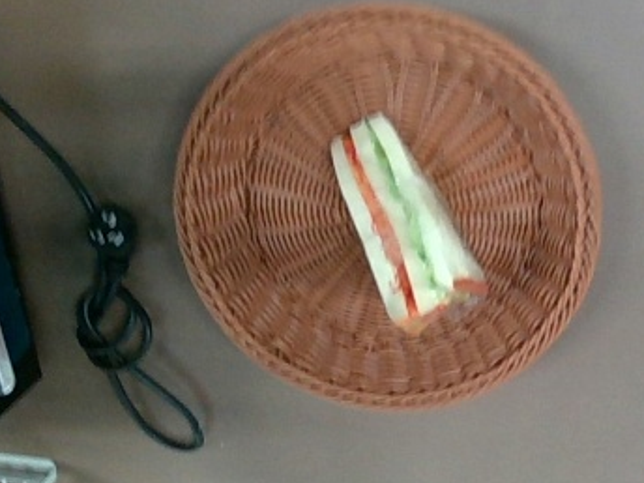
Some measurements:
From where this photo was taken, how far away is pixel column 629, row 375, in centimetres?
56
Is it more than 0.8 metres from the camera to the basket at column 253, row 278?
No
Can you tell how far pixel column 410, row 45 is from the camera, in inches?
19
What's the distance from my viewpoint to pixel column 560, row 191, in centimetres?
49
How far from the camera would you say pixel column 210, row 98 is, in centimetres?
50
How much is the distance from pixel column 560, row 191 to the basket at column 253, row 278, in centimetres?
24
